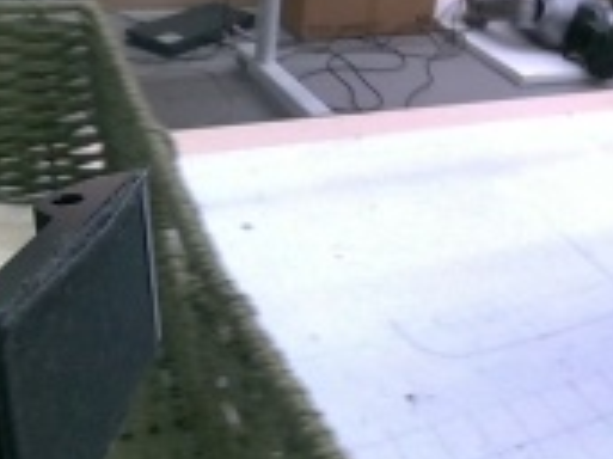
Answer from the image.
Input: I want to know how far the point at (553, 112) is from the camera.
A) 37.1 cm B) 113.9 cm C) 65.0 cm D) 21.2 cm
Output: C)
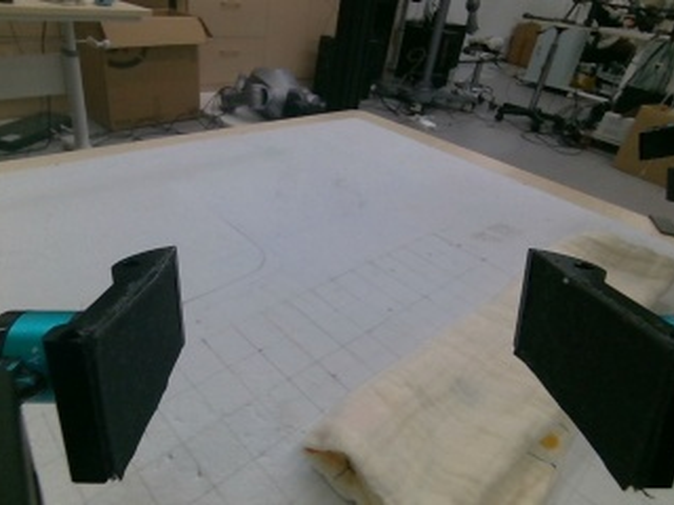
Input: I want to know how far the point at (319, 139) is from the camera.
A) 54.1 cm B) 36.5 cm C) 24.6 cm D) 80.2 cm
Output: A)
